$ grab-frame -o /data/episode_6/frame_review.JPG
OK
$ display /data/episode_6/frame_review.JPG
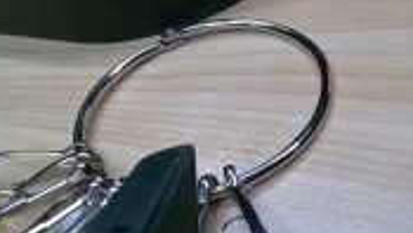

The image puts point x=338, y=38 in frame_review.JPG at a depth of 18.3 centimetres.
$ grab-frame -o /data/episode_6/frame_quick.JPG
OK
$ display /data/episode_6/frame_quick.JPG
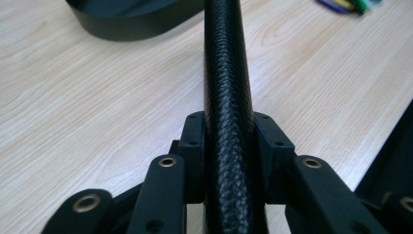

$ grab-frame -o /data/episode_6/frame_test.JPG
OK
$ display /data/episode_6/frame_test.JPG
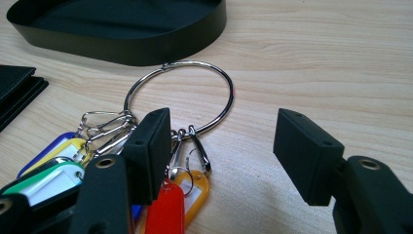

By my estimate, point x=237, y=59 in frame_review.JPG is 19.2 centimetres from the camera.
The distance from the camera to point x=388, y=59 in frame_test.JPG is 17.2 centimetres.
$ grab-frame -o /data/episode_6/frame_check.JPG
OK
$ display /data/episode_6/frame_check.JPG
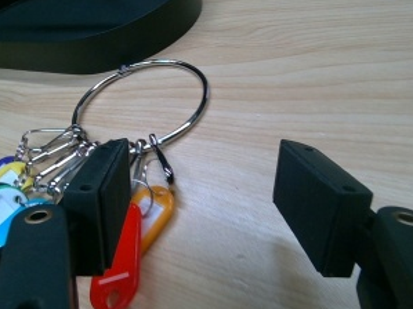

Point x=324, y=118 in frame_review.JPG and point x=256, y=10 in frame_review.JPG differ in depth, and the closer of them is point x=324, y=118 in frame_review.JPG.
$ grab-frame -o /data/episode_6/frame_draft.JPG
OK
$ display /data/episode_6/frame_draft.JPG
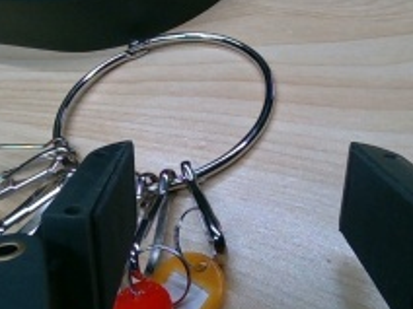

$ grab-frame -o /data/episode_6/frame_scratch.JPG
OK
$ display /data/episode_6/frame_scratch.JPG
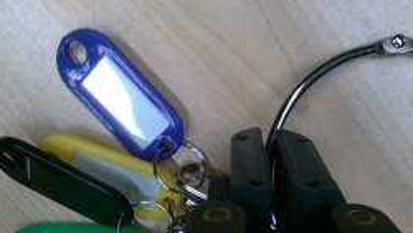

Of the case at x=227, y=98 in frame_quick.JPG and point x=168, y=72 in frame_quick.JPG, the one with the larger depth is point x=168, y=72 in frame_quick.JPG.
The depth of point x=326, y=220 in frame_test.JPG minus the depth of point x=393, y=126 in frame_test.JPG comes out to -2.8 centimetres.
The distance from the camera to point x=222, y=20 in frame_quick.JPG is 11.3 centimetres.
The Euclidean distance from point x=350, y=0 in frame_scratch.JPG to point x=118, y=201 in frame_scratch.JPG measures 9.7 centimetres.
